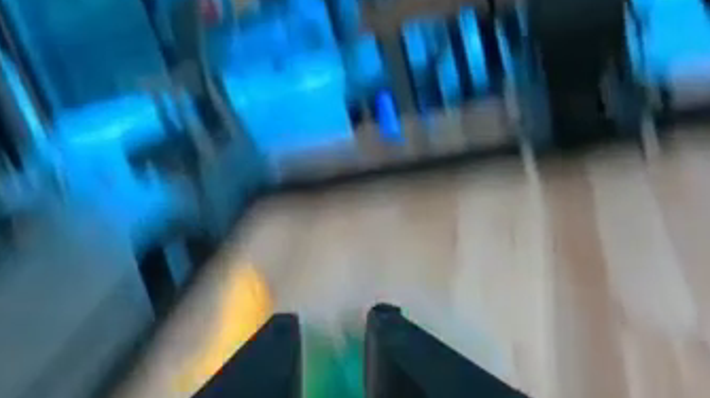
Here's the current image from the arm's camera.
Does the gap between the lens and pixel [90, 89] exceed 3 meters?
Yes
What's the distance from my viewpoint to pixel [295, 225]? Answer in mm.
Its depth is about 732 millimeters.
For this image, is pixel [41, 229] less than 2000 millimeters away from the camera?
No
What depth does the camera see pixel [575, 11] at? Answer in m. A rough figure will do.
0.65 meters, roughly.
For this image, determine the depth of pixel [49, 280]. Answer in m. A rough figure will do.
3.11 meters, roughly.
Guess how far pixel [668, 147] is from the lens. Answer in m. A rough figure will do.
That's 0.67 meters.
